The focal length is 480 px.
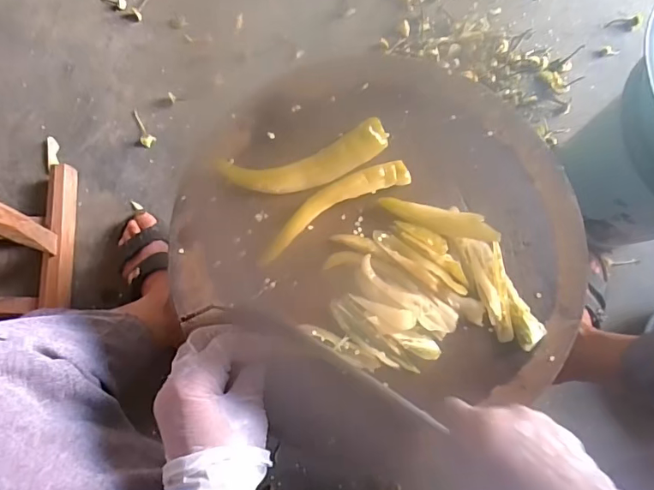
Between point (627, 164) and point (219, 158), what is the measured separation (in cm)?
52.3

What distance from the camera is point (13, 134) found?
802mm

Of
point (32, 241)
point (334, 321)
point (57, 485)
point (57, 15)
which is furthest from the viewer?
point (57, 15)

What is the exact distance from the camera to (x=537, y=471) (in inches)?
9.79

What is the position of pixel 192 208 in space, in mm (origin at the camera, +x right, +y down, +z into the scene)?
(-114, -31, 402)

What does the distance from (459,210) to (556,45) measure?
645 millimetres

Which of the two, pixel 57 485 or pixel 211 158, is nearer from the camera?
pixel 57 485

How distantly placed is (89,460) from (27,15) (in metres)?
0.847

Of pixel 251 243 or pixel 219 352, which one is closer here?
pixel 219 352

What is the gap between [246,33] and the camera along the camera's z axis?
0.880m

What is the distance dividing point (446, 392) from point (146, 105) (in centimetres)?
70.1

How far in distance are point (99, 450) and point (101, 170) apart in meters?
0.574

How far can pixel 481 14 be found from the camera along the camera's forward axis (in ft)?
2.873

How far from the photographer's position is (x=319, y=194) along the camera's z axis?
40.4 cm

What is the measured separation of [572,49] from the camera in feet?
2.824

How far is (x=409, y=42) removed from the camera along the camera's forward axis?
34.04 inches

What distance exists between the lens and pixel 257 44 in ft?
2.874

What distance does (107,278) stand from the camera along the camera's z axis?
0.758m

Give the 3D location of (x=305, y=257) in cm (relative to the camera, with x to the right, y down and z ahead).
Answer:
(-1.8, 1.0, 40.2)

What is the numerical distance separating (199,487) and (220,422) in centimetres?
3.8

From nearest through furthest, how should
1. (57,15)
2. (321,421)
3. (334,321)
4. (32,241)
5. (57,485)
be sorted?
(57,485)
(334,321)
(32,241)
(321,421)
(57,15)

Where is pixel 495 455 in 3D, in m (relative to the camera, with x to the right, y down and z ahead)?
(0.092, 0.116, 0.262)

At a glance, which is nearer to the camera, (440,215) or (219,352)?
(219,352)
